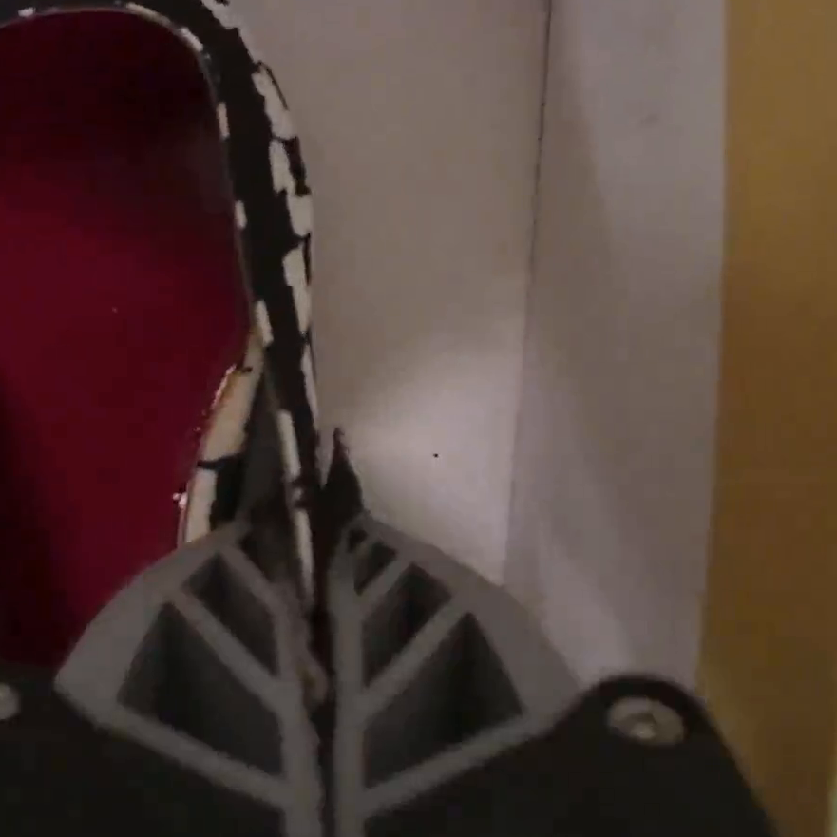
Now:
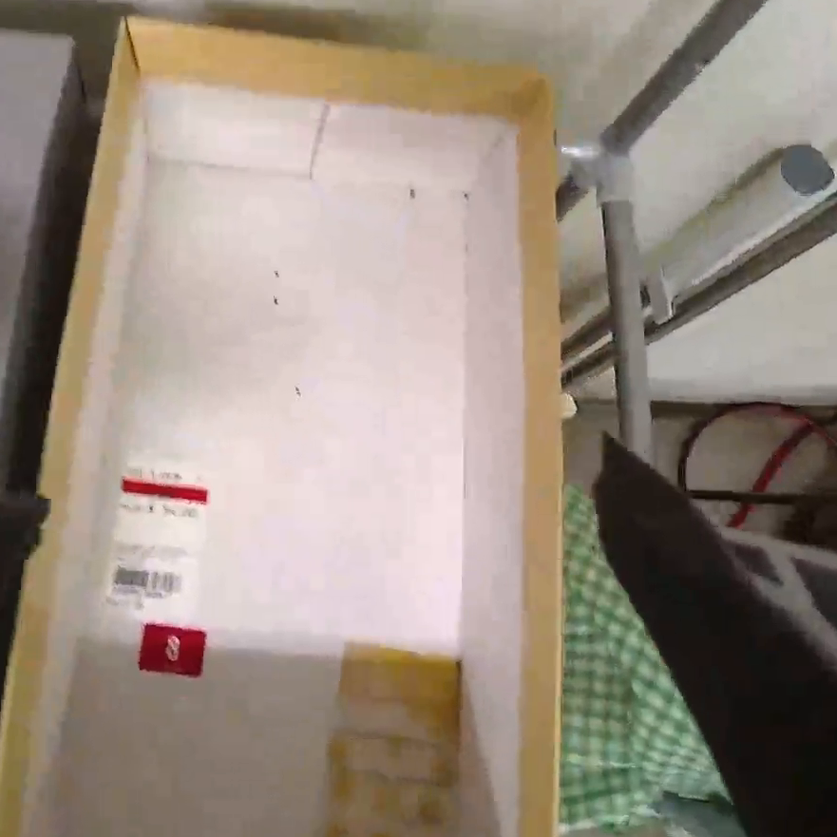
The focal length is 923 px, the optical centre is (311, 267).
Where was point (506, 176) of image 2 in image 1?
out of view
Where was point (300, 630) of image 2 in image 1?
hidden
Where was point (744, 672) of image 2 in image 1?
on the gripper
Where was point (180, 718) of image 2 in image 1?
out of view
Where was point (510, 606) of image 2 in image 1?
hidden
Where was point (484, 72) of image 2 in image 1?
out of view
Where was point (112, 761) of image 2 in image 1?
out of view
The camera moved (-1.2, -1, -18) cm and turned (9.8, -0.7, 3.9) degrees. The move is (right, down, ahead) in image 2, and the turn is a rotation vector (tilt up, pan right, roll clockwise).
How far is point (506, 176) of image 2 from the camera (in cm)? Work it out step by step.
In image 1: out of view, so can't triangulate
Depth ≈ 33.7 cm
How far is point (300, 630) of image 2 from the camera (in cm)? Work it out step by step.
In image 1: hidden, so can't triangulate
Depth ≈ 32.9 cm
